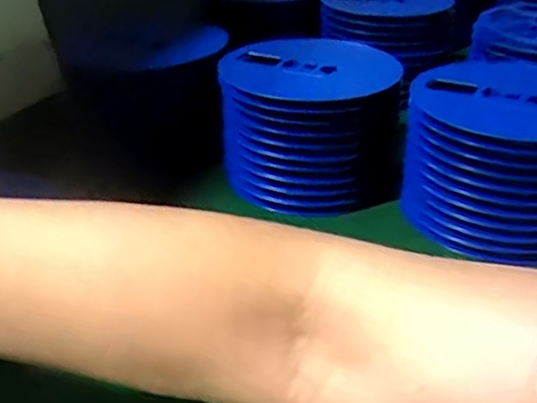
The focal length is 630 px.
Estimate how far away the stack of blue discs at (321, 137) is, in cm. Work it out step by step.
Opposite edges: (221, 114), (399, 114)
Actual size ≈ 17.7 cm
Apparent size = 399 − 221 = 178 px
Distance = focal length × actual size / apparent size = 630 × 17.7 / 178 = 62.6 cm
